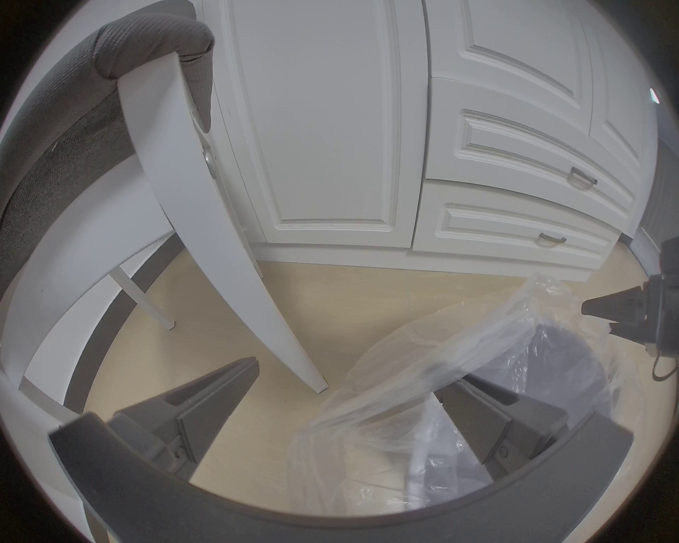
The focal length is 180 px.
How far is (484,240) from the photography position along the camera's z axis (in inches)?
14.64

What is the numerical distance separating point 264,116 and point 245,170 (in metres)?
0.133

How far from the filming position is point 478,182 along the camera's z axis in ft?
0.924

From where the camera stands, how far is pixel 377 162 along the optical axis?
313mm

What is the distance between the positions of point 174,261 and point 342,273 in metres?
0.804

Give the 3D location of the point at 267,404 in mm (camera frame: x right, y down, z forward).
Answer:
(-137, 256, 291)

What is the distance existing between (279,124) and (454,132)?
0.322m

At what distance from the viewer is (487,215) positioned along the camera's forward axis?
12.98 inches

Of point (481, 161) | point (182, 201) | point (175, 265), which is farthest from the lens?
point (175, 265)

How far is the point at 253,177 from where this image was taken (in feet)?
1.234

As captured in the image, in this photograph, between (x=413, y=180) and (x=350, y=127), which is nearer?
(x=350, y=127)

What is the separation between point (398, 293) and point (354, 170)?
0.310 metres

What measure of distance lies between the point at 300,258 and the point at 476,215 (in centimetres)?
48.6

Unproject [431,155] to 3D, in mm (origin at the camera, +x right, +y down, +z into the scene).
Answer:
(166, -211, 274)

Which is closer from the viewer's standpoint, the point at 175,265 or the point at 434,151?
the point at 434,151

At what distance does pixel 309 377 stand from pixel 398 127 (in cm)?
42.5

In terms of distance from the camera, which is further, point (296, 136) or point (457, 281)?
point (457, 281)

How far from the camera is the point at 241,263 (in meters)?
0.092

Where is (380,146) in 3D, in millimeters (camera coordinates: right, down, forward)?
(75, -231, 291)

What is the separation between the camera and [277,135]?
11.92 inches

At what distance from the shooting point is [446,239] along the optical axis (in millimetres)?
399

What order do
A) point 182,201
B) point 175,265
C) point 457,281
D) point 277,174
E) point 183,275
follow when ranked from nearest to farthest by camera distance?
point 182,201 < point 277,174 < point 457,281 < point 183,275 < point 175,265

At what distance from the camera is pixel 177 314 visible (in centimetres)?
46.1
